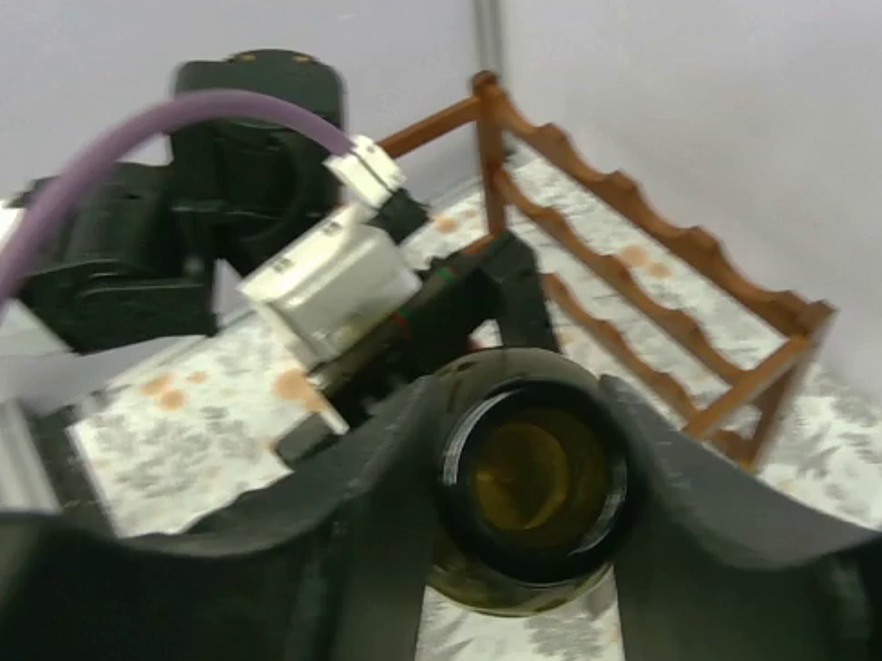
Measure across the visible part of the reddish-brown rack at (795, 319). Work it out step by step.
Real size ≈ 44.4 cm
Opposite edges: (407, 128), (794, 393)
Size in pixels = √((794 − 407)² + (393 − 128)²) = 469 px
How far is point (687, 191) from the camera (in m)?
0.83
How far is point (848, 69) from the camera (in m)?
0.58
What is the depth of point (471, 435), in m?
0.12
